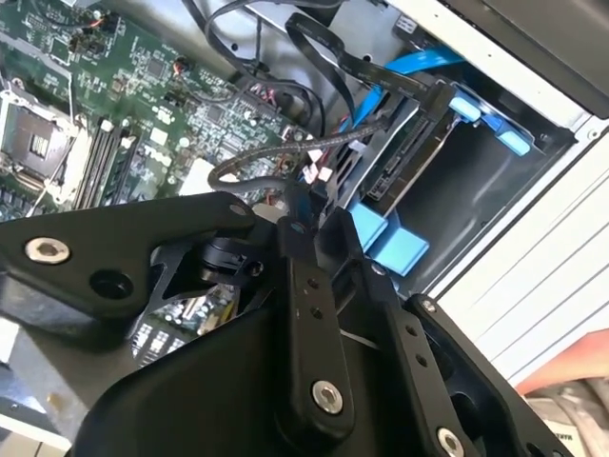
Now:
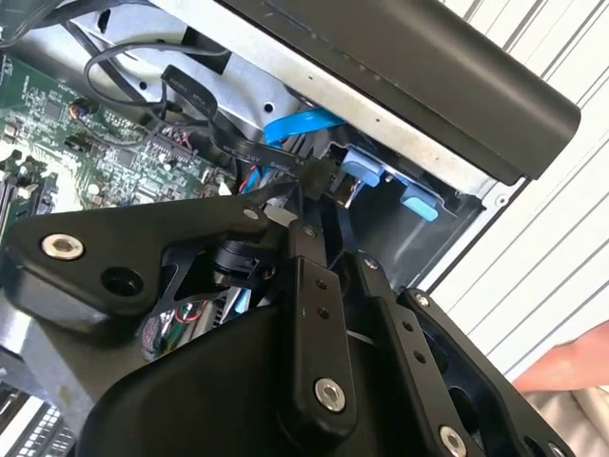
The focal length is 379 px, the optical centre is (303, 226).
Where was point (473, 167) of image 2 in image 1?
[571, 101]
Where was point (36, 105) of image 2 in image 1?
[141, 63]
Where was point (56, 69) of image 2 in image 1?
[160, 31]
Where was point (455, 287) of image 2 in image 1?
[511, 252]
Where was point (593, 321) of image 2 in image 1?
out of view
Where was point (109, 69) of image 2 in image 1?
[207, 31]
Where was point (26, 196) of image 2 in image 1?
[127, 146]
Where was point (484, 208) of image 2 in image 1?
[576, 141]
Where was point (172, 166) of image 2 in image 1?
[257, 122]
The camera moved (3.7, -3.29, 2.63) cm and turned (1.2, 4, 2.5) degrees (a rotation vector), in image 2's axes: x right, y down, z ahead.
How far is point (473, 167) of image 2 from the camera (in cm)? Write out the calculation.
In image 1: (571, 101)
Lens distortion: small
Without the rotation = (571, 101) rotated by (-1.2, -4, -2.5) degrees = (526, 105)
Disparity in y = 105 − 167 = -62 px
Pixels from centre = 105 − 226 = -121 px
Depth = (focal length × move down − pixels from centre × move ahead) ÷ disparity = (379 × (-3.29) − (-121) × 2.63) ÷ (-62) = (-1246.91 − (-318.23)) ÷ (-62) = -928.68 ÷ (-62) = 15.0 cm
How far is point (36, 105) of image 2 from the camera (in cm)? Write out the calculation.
In image 1: (141, 63)
Lens distortion: small
Without the rotation = (141, 63) rotated by (-1.2, -4, -2.5) degrees = (103, 75)
Disparity in x = 103 − 36 = 67 px
Pixels from centre = 103 − 303 = -200 px
Depth = (focal length × move right − pixels from centre × move ahead) ÷ disparity = (379 × 3.7 − (-200) × 2.63) ÷ 67 = (1402.3 − (-526)) ÷ 67 = 1928.3 ÷ 67 = 28.8 cm
